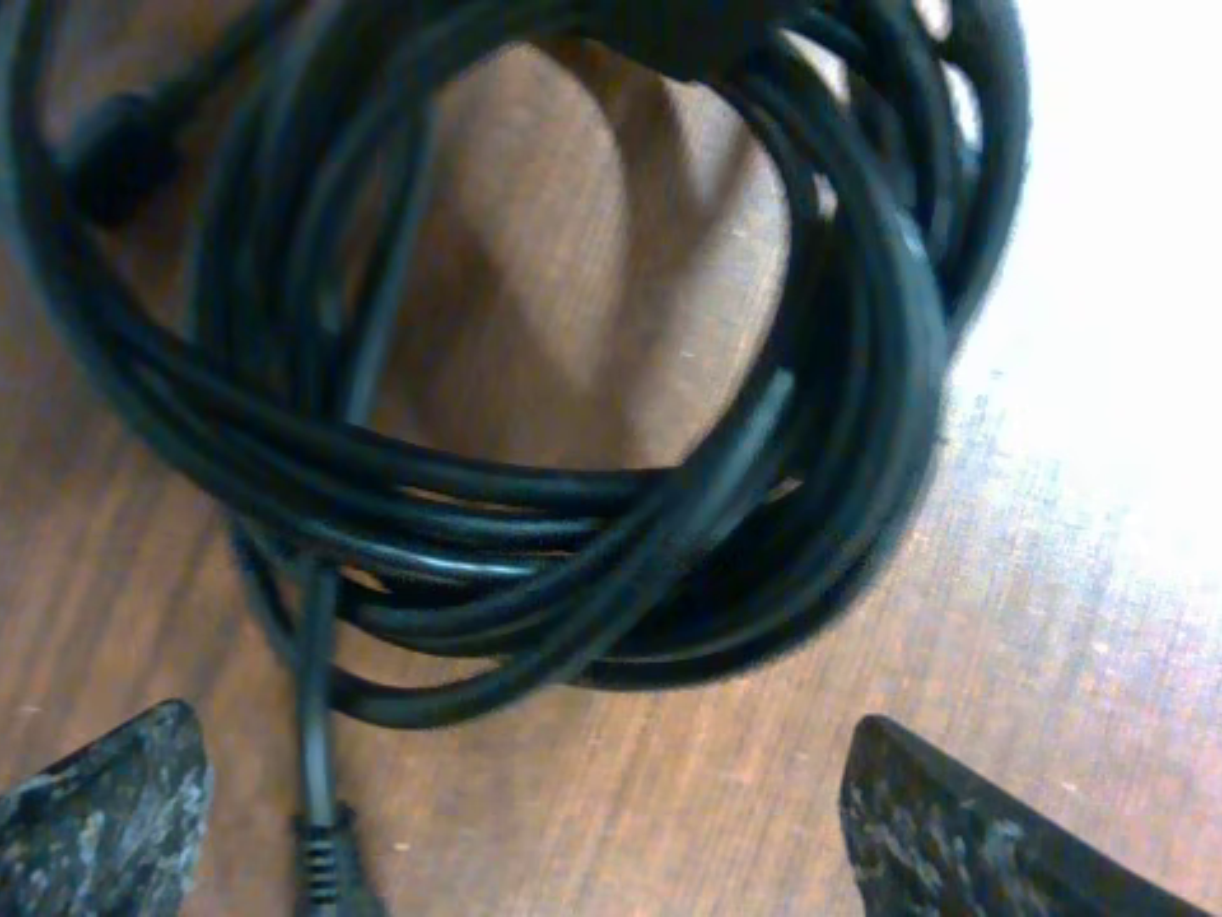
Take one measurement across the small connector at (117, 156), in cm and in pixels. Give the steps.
True size ≈ 1.7 cm
Edges: (82, 121), (152, 191)
Size in pixels = √((152 - 82)² + (191 - 121)²) = 99 px
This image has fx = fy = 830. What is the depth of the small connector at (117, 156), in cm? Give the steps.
Depth = focal length × true size / size in pixels = 830 × 1.7 / 99 = 14.3 cm
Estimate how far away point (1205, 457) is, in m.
0.149
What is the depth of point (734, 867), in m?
0.139
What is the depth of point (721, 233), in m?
0.149
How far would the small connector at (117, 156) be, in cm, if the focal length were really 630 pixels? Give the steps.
Depth = focal length × true size / size in pixels = 630 × 1.7 / 99 = 10.8 cm
